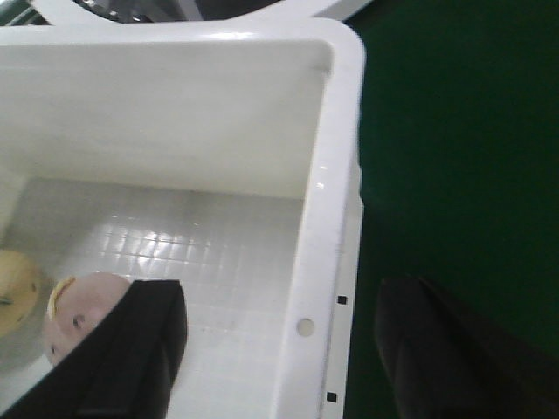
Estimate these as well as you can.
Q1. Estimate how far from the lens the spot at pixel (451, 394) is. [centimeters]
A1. Maybe 7.2 cm.

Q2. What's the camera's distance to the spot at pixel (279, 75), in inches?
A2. Close to 9.7 in.

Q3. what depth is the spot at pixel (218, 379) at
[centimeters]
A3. 36.3 cm from the camera.

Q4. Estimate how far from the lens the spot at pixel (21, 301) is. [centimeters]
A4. It's roughly 39.1 cm from the lens.

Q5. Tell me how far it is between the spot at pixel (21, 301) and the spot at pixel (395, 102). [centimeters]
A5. About 40.4 cm apart.

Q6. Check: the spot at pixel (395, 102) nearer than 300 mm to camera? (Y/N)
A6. N

